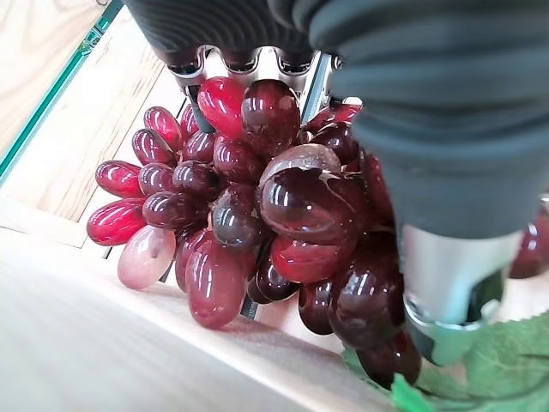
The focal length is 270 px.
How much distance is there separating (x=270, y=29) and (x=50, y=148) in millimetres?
247

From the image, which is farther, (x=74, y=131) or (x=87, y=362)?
(x=74, y=131)

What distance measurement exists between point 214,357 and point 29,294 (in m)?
0.073

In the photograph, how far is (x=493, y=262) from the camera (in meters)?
0.052

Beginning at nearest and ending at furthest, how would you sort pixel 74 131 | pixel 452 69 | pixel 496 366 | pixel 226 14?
pixel 452 69
pixel 226 14
pixel 496 366
pixel 74 131

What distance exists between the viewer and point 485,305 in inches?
2.28

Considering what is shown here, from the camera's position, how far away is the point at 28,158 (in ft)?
0.699

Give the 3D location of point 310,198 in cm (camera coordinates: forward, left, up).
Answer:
(7.6, -0.9, 0.6)

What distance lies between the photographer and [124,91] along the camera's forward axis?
0.905 ft

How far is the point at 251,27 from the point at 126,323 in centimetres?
9.5

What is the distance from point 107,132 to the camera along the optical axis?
0.264 m

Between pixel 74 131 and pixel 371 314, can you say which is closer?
pixel 371 314

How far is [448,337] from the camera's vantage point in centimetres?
6.3

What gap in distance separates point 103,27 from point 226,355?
0.322 m

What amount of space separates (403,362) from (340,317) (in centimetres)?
2.6

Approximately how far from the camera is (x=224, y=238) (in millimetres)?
89

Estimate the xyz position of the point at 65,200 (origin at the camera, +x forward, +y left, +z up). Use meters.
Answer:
(0.237, 0.187, 0.018)

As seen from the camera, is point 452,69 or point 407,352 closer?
point 452,69

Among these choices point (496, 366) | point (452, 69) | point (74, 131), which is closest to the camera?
point (452, 69)

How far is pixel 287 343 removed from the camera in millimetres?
117

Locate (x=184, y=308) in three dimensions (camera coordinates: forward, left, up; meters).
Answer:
(0.113, 0.040, -0.037)

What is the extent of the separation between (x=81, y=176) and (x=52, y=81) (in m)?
0.079

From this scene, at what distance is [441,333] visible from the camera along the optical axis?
0.063m
